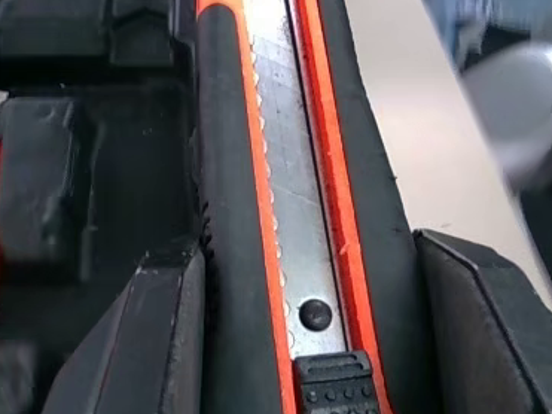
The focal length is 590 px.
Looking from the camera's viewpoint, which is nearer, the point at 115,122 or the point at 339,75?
the point at 339,75

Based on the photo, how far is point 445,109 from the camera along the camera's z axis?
20.0 centimetres

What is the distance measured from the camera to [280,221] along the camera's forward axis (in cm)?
10.0

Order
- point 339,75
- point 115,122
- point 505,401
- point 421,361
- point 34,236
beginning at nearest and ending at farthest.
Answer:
1. point 505,401
2. point 421,361
3. point 339,75
4. point 34,236
5. point 115,122

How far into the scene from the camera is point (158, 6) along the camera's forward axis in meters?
0.194

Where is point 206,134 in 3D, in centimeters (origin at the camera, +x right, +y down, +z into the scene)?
(-1.2, -1.3, 10.4)

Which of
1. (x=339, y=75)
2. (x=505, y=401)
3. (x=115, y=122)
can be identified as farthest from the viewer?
(x=115, y=122)

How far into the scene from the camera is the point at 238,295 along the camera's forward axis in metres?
0.085

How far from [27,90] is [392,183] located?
13.1 centimetres

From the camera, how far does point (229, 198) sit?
9.5cm

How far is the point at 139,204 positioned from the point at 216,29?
62mm

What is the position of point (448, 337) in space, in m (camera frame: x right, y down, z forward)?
(0.023, 0.018, 0.079)

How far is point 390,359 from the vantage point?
0.083 meters

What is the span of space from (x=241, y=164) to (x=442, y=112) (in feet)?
0.393

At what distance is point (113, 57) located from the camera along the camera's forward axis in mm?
182

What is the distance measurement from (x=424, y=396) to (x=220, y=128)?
5.5 centimetres

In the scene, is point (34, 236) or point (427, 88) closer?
point (34, 236)

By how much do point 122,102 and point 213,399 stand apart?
12.4 cm

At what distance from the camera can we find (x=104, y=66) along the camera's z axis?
0.595 feet

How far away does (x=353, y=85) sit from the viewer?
0.111 metres

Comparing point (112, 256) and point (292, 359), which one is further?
point (112, 256)

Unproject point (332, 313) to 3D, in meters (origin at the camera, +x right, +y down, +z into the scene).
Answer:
(0.009, 0.017, 0.091)
